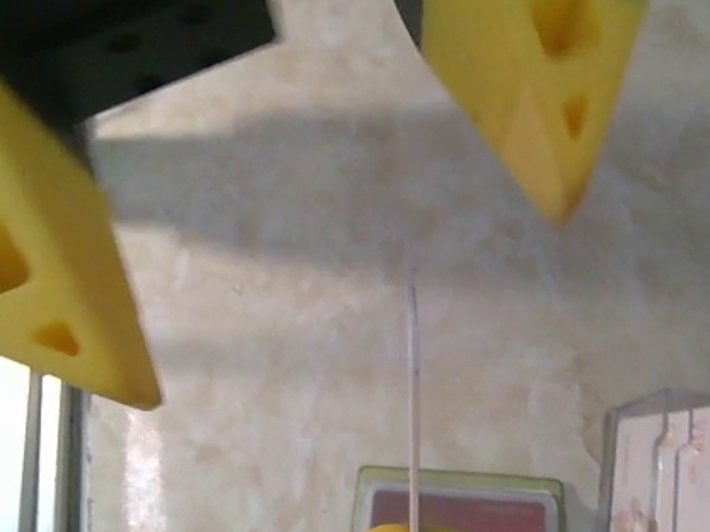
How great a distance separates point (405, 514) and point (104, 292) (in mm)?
251

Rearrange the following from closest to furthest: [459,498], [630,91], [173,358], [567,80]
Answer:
[567,80], [459,498], [173,358], [630,91]

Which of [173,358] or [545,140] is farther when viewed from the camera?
[173,358]

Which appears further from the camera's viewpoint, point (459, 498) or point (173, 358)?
point (173, 358)

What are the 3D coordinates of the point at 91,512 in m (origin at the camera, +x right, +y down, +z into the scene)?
(-0.137, 0.128, 0.350)

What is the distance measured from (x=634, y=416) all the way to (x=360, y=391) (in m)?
0.15

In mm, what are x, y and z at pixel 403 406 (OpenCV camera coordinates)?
(27, 77, 364)

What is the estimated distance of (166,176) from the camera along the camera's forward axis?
1.516 ft

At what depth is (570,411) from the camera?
1.159ft

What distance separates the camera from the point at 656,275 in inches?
15.42

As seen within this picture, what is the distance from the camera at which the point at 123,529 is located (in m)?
0.34

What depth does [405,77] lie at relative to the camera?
49.2cm

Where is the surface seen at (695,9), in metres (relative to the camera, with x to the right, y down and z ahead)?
(0.261, -0.197, 0.506)

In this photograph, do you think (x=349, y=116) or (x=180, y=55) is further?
(x=349, y=116)

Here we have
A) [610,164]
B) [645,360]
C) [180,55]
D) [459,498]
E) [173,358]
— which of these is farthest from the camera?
[610,164]

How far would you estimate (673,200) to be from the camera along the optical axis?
41.8cm

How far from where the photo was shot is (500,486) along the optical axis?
0.33 metres

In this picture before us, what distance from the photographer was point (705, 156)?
0.43 metres

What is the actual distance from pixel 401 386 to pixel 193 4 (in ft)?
0.87

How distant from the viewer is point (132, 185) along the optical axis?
0.46 metres

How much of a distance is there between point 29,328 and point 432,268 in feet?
1.06

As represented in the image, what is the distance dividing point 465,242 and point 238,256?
0.14m
